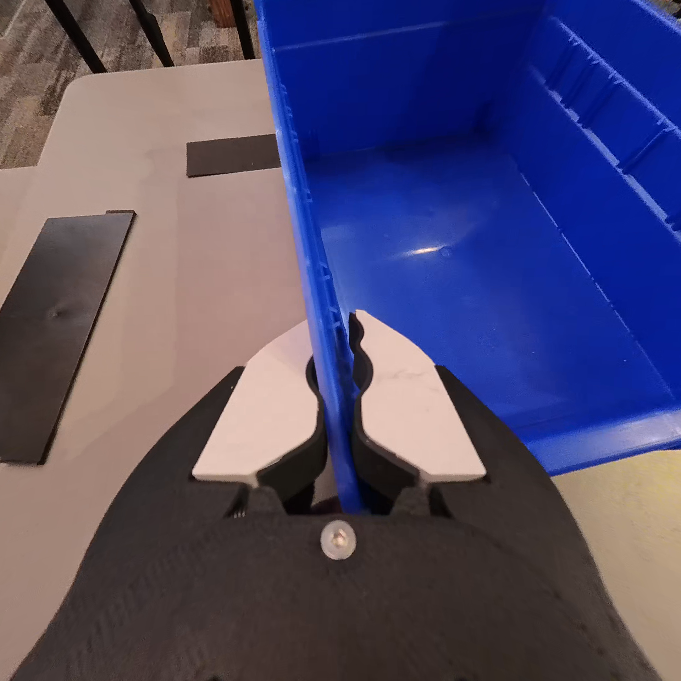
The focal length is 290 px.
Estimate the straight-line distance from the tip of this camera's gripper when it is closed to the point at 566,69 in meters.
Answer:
0.237

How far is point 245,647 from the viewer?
0.126 ft

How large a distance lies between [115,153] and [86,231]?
96 millimetres

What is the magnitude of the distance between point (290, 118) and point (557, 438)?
0.217m

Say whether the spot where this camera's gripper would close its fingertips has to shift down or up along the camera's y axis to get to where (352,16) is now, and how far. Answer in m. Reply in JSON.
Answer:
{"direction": "up", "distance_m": 0.199}

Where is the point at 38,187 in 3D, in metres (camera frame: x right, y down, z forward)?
(-0.271, -0.137, 0.256)

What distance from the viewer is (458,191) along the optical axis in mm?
242

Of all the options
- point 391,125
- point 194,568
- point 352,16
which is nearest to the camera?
point 194,568

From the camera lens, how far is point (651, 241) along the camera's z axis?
16.5cm

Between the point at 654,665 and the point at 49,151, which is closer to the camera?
the point at 654,665

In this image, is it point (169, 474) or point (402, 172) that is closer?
point (169, 474)

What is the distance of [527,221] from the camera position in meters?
0.227

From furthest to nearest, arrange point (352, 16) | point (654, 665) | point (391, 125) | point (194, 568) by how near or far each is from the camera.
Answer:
1. point (391, 125)
2. point (352, 16)
3. point (654, 665)
4. point (194, 568)

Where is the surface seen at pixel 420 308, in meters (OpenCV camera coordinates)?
(0.057, -0.023, 0.203)

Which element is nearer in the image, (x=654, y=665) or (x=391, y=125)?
(x=654, y=665)

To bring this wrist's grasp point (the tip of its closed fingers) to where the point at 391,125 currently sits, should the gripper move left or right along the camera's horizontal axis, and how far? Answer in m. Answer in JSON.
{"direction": "right", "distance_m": 0.044}

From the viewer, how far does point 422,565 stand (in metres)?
0.046

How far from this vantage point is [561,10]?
7.47 inches

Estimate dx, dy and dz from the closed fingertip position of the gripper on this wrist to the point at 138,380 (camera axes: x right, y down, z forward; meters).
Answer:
(-0.133, 0.037, 0.046)

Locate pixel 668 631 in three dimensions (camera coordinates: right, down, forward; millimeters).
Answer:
(158, 140, 138)

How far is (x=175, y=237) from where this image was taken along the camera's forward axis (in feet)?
0.764

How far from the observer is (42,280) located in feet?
0.715

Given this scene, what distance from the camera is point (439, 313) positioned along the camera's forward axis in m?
0.201

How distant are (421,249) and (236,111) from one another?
24.6 centimetres

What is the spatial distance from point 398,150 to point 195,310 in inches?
8.91

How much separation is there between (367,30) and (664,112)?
0.181 m

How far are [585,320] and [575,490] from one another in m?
0.108
